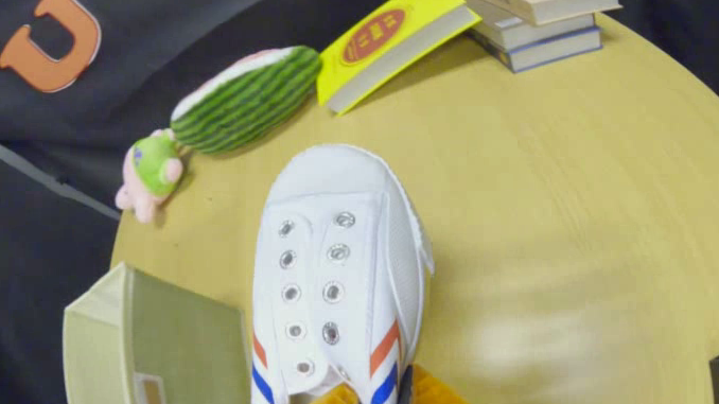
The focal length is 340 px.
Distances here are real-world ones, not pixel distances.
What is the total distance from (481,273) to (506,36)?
0.34 metres

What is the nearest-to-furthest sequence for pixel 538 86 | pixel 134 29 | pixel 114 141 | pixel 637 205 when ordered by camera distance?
pixel 637 205
pixel 538 86
pixel 134 29
pixel 114 141

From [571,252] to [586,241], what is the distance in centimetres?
2.1

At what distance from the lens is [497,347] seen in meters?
0.24

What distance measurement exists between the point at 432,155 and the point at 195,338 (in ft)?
1.15

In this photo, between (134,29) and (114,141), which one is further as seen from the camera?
(114,141)

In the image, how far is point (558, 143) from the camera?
32.8 centimetres

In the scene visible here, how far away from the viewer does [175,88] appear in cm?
69.8

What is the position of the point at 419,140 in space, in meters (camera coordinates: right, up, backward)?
(0.074, 0.090, -0.420)

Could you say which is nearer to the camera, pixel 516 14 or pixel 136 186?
pixel 516 14

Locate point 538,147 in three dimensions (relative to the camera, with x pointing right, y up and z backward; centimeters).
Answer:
(19.5, 7.4, -33.8)

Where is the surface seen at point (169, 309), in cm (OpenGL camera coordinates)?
(-19.0, -11.5, -28.3)

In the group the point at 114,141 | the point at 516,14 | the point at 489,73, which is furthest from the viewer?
the point at 114,141

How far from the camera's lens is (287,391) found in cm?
11.2

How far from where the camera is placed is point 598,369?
18.7 centimetres

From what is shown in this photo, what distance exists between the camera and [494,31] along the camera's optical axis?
37.2 cm

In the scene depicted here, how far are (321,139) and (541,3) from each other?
0.39 metres

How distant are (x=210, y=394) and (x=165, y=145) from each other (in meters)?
0.56

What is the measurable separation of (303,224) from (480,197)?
0.24 m

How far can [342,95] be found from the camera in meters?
0.49

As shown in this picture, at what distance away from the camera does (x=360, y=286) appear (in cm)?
12.4

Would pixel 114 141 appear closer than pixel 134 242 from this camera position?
No

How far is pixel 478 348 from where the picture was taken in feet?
0.81
